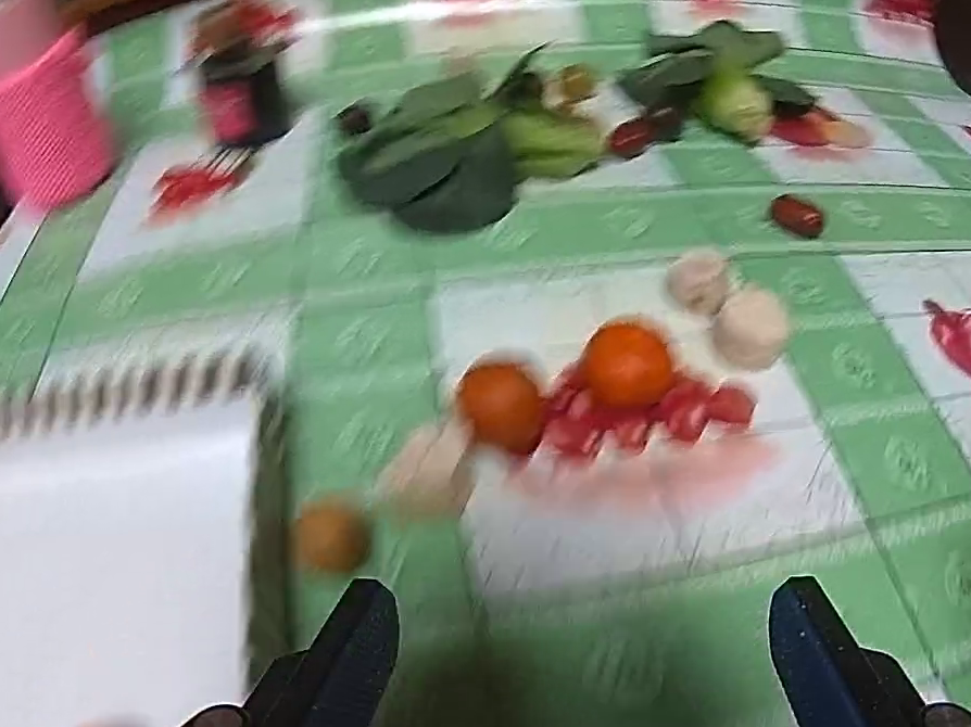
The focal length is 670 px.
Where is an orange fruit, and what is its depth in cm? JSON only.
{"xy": [629, 366], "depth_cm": 22.3}
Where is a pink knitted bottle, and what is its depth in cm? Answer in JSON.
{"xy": [45, 136], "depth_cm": 27.4}
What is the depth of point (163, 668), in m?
0.165
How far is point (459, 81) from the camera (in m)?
0.353
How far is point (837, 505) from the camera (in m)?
0.221
